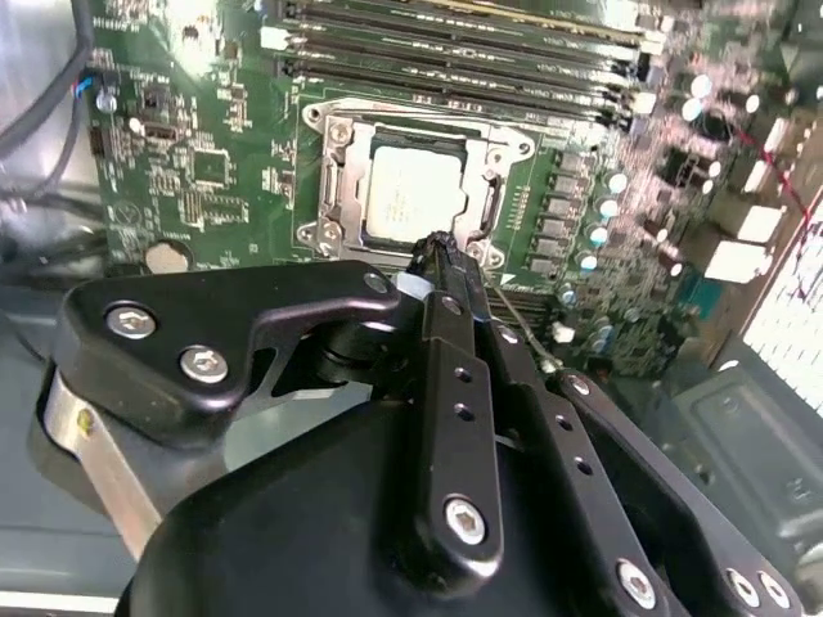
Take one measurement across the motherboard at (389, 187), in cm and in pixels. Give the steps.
True span ≈ 30.2 cm
Edges: (100, 187), (760, 187)
Span in pixels = 760 − 100 = 660 px
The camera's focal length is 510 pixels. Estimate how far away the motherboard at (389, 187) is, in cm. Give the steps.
Distance from the camera = focal length × true span ÷ span in pixels = 510 × 30.2 ÷ 660 = 23.3 cm
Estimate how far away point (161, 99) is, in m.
0.217
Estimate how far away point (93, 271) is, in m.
0.275
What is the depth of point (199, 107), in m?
0.219
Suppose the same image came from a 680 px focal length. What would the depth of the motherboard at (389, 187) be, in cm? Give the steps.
Distance from the camera = focal length × true span ÷ span in pixels = 680 × 30.2 ÷ 660 = 31.1 cm
